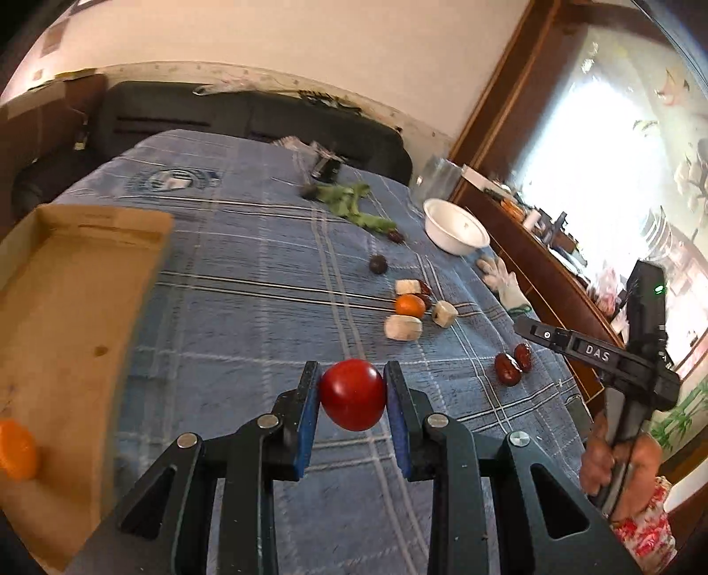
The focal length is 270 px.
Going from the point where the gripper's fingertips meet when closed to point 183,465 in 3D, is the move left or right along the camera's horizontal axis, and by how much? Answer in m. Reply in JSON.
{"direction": "left", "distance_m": 0.046}

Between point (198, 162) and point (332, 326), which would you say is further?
point (198, 162)

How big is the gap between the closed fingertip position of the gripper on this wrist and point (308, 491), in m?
0.091

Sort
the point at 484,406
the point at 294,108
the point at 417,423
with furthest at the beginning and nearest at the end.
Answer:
the point at 294,108 → the point at 484,406 → the point at 417,423

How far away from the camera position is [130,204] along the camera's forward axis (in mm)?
251

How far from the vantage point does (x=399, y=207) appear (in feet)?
1.884

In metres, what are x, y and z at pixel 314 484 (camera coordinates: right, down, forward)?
(-0.024, 0.118, 0.142)

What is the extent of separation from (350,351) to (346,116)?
1357 millimetres

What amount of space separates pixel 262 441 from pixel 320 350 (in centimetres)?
15.9

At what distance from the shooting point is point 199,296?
21.3cm

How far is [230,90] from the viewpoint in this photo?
93.6 cm

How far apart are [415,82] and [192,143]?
1.393m

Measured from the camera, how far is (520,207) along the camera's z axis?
0.937m

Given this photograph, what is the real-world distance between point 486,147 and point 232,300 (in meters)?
1.337

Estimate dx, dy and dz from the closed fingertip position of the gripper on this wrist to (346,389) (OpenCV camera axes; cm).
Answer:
(-0.2, 0.1, -2.8)

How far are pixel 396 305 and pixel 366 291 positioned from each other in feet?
0.126

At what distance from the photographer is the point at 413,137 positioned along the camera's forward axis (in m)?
1.432

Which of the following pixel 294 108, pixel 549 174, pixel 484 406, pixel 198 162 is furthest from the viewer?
pixel 294 108

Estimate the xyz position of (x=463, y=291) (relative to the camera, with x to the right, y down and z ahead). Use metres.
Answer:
(0.163, -0.010, 0.381)

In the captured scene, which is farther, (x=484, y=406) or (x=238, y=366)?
(x=484, y=406)

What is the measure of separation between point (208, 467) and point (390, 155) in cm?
147.9

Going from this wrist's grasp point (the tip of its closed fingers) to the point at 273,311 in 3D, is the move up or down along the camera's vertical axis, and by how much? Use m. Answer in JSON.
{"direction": "up", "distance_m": 0.023}

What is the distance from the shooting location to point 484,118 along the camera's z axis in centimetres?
109.3

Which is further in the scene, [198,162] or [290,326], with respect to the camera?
[198,162]

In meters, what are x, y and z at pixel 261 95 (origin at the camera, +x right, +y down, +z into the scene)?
(-0.451, -1.001, 1.016)

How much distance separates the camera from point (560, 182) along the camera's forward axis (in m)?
0.883

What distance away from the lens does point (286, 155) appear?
58.0cm
